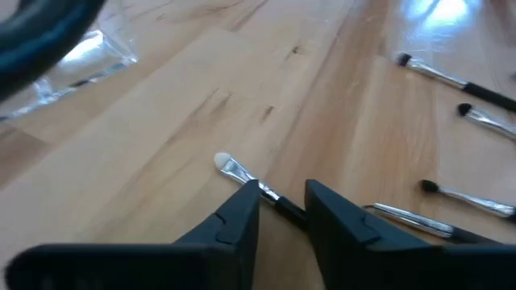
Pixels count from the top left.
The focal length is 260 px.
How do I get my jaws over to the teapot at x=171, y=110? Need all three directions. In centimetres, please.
not in this picture
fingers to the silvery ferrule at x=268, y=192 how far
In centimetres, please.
0.6 centimeters
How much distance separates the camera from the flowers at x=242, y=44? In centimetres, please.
can't see any flowers
